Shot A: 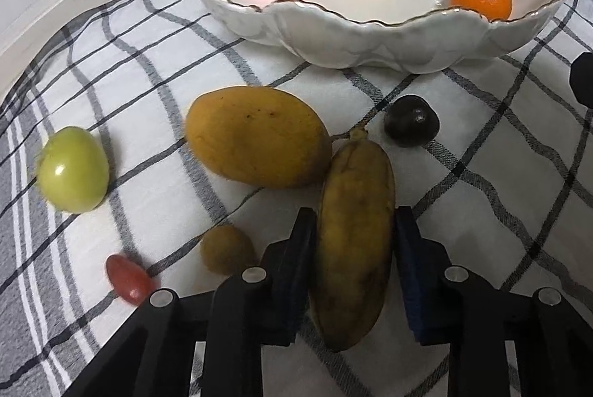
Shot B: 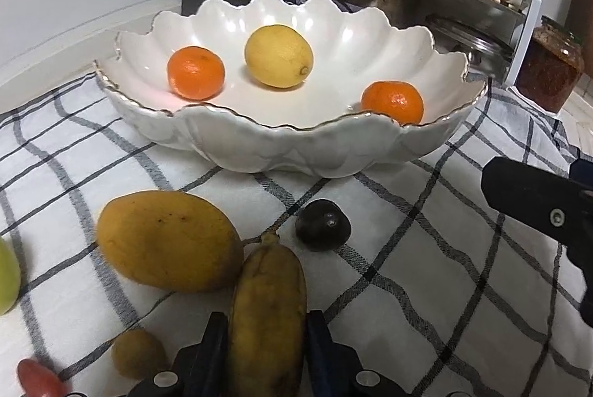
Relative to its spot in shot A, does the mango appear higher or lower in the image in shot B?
lower
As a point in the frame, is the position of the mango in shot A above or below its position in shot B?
above
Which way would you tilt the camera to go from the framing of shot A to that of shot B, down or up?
up
